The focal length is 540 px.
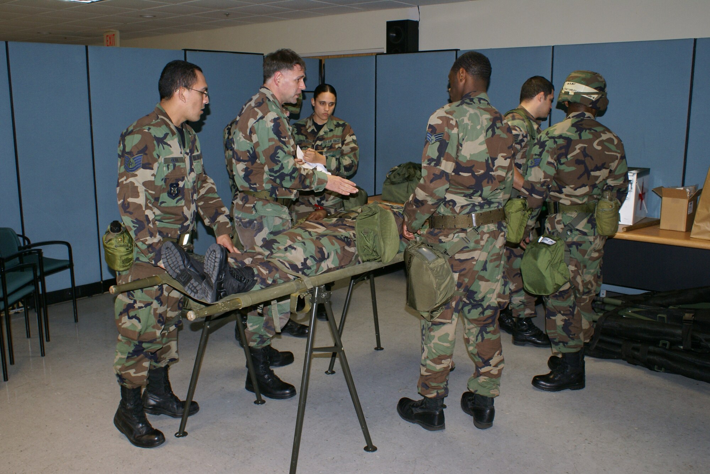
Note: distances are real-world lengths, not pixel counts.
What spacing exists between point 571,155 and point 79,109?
3745 millimetres

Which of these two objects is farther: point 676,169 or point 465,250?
point 676,169

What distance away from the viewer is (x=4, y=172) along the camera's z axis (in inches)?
161

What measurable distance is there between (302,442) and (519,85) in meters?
3.66

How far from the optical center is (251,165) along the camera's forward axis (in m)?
2.75

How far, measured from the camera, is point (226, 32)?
33.6 feet

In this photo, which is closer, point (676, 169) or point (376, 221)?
point (376, 221)

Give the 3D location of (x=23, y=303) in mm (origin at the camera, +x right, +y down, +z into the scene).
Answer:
(-2283, 460, 3709)

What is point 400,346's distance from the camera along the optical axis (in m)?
3.70

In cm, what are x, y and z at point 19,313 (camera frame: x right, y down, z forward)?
(-269, 62, 431)

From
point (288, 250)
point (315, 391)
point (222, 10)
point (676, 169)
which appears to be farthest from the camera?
point (222, 10)

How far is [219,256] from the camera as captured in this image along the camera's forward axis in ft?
6.69

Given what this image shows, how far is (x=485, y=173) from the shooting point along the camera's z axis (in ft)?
8.04

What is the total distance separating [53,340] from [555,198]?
345 cm

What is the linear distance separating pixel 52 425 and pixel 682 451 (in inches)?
119

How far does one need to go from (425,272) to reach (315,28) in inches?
300

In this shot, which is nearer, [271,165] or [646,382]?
[271,165]

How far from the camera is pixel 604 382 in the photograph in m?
3.18

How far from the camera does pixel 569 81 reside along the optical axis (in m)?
3.11

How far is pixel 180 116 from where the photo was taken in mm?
2545

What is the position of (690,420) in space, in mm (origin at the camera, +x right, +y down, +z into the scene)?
(1724, 946, 2762)

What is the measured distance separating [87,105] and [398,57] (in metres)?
3.00

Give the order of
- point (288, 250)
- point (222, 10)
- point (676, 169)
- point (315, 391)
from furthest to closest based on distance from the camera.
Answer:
point (222, 10)
point (676, 169)
point (315, 391)
point (288, 250)
